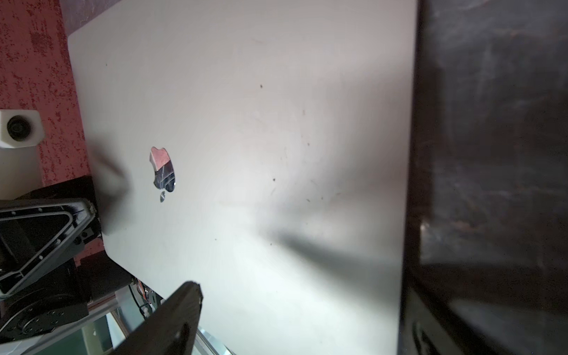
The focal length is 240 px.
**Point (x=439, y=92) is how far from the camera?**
roughly 70 mm

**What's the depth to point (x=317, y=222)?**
roughly 100 mm

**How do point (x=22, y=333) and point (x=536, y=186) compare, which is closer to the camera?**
point (x=536, y=186)

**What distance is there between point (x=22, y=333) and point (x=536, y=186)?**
roughly 438 mm

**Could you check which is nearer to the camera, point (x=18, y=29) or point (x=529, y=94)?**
point (x=529, y=94)

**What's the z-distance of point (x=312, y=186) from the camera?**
roughly 96 mm

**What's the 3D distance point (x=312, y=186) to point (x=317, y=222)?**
roughly 15 mm

